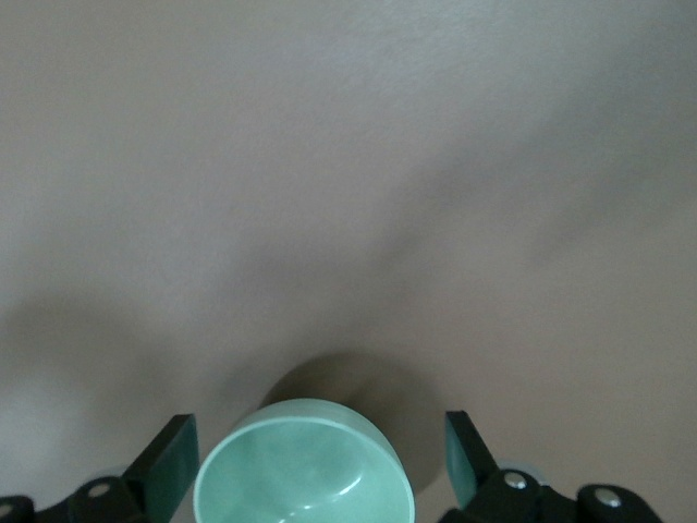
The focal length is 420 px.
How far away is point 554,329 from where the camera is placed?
27.8cm

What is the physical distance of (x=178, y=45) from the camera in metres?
0.243

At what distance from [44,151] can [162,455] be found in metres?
0.234

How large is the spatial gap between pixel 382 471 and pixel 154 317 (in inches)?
7.28

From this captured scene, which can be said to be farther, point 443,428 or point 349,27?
point 443,428

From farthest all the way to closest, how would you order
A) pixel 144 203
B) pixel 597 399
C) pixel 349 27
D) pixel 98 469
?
pixel 98 469 → pixel 597 399 → pixel 144 203 → pixel 349 27

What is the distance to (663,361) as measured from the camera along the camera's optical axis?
281mm

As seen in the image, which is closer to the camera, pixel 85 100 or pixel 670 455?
pixel 85 100

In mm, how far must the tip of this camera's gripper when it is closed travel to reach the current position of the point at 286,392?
141

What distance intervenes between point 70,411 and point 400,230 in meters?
0.273

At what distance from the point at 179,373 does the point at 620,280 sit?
30.3 cm

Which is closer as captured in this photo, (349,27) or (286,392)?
(349,27)

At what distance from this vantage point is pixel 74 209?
27.0 centimetres

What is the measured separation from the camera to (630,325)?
0.905ft

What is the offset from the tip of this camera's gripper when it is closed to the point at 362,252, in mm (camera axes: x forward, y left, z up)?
(106, -18, 67)

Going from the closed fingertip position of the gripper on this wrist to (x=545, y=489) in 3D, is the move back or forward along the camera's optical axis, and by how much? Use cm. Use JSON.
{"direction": "back", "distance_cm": 6.1}

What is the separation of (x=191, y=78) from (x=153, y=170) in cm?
6.0

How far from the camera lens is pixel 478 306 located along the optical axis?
0.907ft

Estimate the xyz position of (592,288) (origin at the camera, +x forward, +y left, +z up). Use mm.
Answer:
(270, -156, -16)

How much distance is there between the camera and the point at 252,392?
0.298 metres

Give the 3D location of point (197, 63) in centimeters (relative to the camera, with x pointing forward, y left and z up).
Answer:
(24.5, 9.0, 11.7)

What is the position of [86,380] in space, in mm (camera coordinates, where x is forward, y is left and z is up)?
(300, 190, -85)

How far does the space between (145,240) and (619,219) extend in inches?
11.82

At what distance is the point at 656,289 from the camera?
26.9 centimetres

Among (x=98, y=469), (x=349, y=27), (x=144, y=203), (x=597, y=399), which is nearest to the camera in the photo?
(x=349, y=27)

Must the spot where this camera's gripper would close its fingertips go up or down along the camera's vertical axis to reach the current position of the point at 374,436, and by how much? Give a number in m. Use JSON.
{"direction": "down", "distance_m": 0.041}

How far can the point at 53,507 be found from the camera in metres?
0.105
